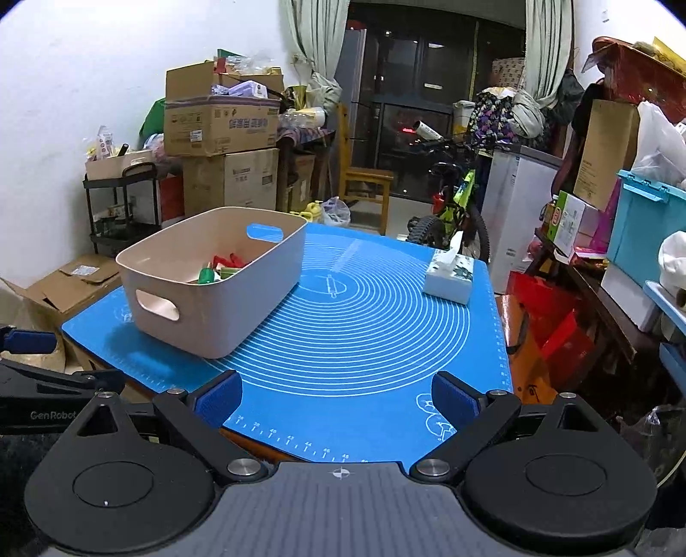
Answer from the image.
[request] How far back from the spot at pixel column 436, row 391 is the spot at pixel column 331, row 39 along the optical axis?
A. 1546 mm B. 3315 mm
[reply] A
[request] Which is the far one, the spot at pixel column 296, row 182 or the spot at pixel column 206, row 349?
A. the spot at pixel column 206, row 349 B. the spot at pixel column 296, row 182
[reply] B
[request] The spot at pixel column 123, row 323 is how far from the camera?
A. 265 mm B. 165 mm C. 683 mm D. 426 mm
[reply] D
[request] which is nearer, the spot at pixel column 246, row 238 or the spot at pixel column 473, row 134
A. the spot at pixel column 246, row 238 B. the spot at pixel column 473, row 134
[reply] A
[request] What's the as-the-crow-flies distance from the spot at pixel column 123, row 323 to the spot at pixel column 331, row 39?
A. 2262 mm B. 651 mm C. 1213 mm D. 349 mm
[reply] A
